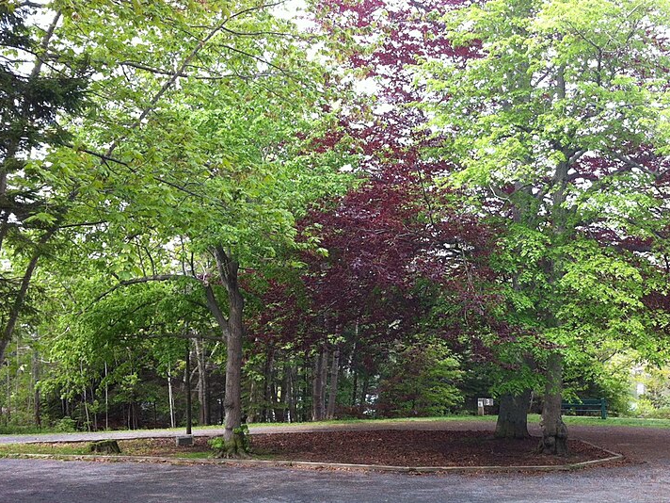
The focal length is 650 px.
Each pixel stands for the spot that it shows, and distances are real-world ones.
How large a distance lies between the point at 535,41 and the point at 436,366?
668 inches

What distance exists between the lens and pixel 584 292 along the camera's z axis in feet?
39.9

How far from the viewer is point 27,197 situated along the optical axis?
5770 mm

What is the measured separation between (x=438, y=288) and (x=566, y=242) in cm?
278

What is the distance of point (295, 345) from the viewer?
15.2m

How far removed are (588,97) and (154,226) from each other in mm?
8605

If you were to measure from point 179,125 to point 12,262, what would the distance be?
21.2 ft

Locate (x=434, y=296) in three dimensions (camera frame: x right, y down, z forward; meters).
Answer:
(2.11, 0.95, 13.78)

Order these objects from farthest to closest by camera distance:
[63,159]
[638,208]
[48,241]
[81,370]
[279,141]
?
[81,370] > [279,141] > [638,208] > [48,241] > [63,159]

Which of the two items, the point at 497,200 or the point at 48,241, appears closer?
the point at 48,241

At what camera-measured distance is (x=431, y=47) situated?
15.0 meters

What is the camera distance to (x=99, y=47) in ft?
24.4

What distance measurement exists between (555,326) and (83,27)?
1039 cm

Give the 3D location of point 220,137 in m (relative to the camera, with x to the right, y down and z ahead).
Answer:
(-1.96, -1.94, 11.19)

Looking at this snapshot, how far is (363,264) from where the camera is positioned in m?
12.1

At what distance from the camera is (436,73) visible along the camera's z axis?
13.9m

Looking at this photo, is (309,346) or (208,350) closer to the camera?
(309,346)

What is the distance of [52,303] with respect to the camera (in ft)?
21.9

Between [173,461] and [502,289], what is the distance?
298 inches

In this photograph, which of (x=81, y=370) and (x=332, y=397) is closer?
(x=81, y=370)

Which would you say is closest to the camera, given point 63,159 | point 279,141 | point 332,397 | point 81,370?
point 63,159

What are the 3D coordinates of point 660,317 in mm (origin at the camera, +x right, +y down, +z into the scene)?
(6264, 1278, 12467)

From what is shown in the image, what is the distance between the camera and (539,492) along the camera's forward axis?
9.92 metres
